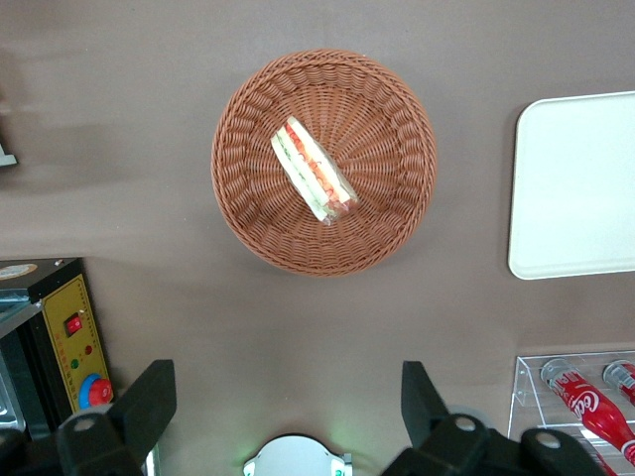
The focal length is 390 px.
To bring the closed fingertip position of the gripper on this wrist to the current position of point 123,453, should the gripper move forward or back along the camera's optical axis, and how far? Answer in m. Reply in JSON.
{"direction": "back", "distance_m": 0.076}

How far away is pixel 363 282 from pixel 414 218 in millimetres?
143

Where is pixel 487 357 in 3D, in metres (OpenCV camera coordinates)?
(0.286, 0.195, 0.654)

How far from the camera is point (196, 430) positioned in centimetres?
70.2

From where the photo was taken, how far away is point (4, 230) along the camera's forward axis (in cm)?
58.3

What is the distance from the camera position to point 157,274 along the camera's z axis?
606mm

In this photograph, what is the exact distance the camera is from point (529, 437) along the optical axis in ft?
0.319

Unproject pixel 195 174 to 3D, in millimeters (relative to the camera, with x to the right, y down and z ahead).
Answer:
(-180, -100, 557)

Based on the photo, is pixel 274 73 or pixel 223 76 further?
pixel 223 76

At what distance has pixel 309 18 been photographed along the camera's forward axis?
0.495 metres

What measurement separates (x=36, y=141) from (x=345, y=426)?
2.217 feet

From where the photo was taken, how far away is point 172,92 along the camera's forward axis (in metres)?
0.523

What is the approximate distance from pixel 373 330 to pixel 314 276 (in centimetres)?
16.5

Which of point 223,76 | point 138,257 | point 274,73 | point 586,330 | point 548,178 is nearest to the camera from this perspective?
point 274,73

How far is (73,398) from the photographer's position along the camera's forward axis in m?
0.557

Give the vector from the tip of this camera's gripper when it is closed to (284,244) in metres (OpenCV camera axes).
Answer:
(-0.040, -0.051, 0.398)

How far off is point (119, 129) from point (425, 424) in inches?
22.37

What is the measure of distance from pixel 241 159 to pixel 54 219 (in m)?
0.308

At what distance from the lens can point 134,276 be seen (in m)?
0.606

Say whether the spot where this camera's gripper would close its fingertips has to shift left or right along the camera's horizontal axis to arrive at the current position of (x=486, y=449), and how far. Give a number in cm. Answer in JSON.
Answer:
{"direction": "right", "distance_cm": 5.5}

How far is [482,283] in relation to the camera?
61.1cm

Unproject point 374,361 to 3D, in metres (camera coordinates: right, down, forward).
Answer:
(0.093, 0.202, 0.656)

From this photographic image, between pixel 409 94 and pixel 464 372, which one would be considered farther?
pixel 464 372

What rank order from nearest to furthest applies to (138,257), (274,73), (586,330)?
(274,73) → (138,257) → (586,330)

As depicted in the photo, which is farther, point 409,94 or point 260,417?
point 260,417

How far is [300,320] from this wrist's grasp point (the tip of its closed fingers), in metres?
0.474

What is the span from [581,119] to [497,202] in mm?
155
